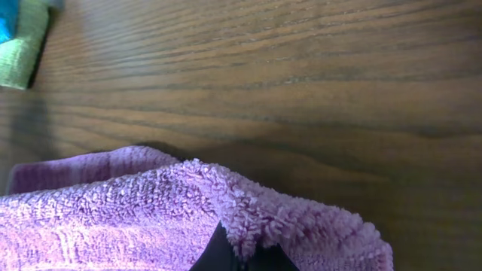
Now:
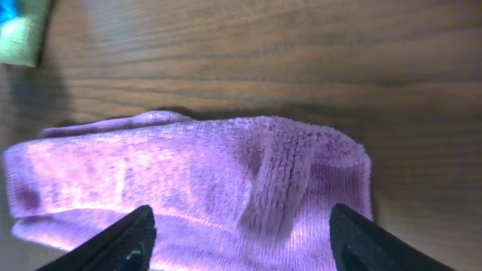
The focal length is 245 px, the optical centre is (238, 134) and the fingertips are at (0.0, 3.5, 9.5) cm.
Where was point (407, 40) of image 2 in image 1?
[446, 78]
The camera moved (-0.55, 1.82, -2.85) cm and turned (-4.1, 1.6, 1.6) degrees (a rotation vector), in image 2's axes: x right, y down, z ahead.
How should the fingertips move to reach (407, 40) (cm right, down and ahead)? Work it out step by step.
Match in image 1: (446, 78)
Lens distortion: small
Corrected for the turn = (446, 78) rotated by (4.1, -1.6, -1.6) degrees = (437, 55)
Disparity in x = 437 − 407 = 30 px
Pixels from centre = 437 − 238 = 199 px
Depth = (focal length × move right − pixels from centre × move ahead) / disparity = (245 × (-0.55) − 199 × (-2.85)) / 30 = (-134.75 − (-567.15)) / 30 = 432.4 / 30 = 14.4 cm
Right of the camera = (x − centre x) × depth / focal length = (407 − 238) × 14.4 / 245 = 9.9 cm
Down from the camera = (y − centre y) × depth / focal length = (40 − 134) × 14.4 / 245 = -5.5 cm
From the fingertips = (right, down, depth) − fingertips = (9.9, -5.5, 14.4) − (0.0, 3.5, 9.5) = (9.9, -9.0, 4.9) cm
If I closed now, would that point be between the fingertips? no
